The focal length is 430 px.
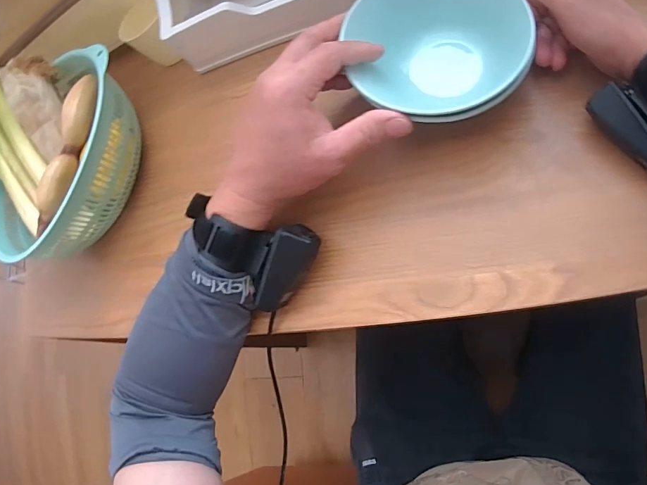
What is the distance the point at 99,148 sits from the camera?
1.202ft

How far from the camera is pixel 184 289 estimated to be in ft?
1.057

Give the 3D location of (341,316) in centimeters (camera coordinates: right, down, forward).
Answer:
(1.4, 5.7, 33.5)

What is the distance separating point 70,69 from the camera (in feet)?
1.428

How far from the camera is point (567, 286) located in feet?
0.908

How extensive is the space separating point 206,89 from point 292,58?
21.3 cm

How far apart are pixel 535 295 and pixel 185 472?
296 millimetres

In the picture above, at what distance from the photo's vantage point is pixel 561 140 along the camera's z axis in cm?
29.3

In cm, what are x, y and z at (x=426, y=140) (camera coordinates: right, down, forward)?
(8.3, -8.3, 33.6)

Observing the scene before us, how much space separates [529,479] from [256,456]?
104.9 centimetres

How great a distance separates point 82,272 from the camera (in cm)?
49.5

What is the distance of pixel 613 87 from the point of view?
247 millimetres

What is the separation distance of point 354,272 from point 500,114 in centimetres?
17.4

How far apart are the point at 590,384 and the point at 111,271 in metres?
0.612

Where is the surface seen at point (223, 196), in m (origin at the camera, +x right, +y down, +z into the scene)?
(-0.073, -0.034, 0.311)

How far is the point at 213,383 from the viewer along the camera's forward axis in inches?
13.80

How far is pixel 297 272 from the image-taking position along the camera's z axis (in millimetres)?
323
